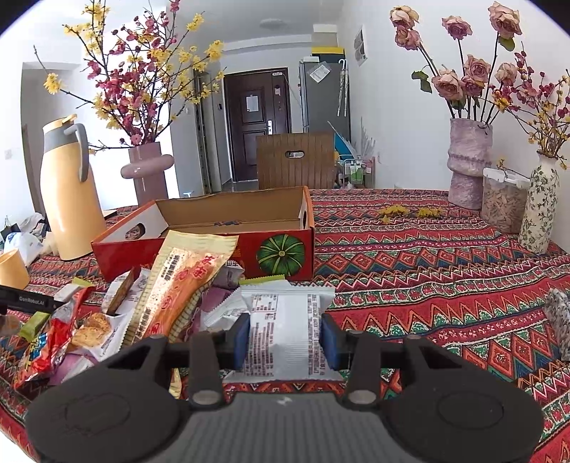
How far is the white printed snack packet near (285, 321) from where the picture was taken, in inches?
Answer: around 4.9 inches
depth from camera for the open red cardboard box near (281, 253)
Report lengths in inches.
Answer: around 12.2 inches
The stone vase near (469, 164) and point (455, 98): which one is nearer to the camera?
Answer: point (455, 98)
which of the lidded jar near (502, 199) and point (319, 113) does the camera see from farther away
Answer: point (319, 113)
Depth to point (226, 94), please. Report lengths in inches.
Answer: around 157.4 inches
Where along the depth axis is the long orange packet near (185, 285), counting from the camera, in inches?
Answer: around 8.9 inches
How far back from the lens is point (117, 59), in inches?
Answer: around 70.1 inches
